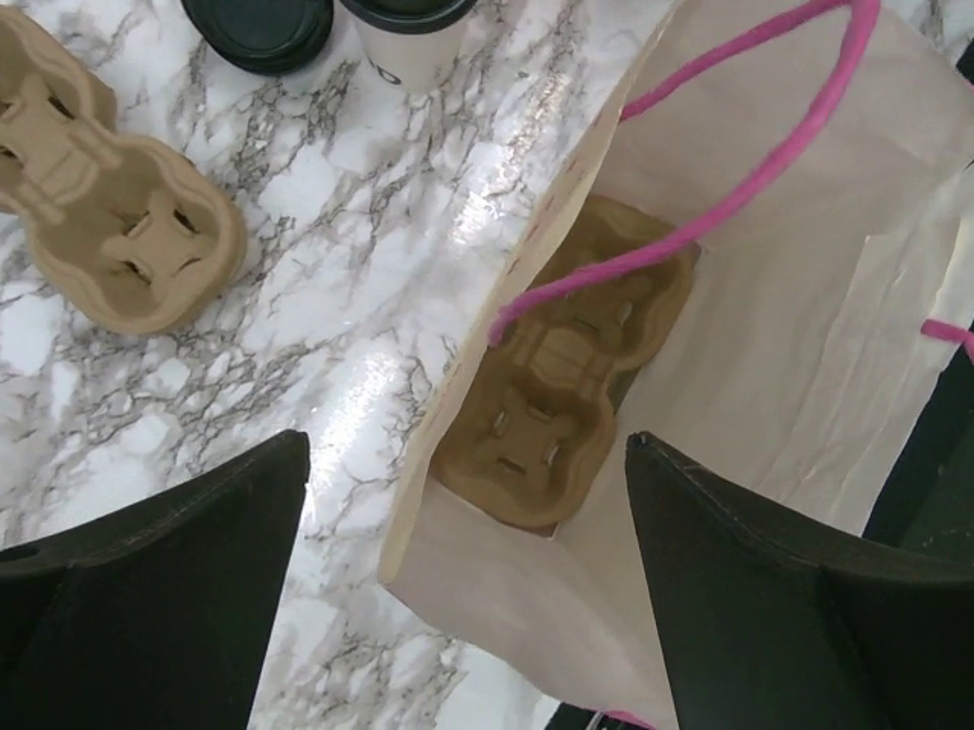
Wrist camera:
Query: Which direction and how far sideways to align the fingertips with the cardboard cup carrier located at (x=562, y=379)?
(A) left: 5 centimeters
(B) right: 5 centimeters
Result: (B)
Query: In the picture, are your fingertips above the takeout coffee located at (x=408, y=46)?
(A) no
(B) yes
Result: (A)
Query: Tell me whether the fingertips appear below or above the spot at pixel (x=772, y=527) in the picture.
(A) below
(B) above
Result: (B)
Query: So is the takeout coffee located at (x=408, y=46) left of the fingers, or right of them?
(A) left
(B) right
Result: (A)
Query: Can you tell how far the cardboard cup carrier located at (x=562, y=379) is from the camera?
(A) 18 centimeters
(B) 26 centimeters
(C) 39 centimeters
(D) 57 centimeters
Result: (C)
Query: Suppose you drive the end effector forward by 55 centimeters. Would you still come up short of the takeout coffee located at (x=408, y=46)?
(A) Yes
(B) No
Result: (B)
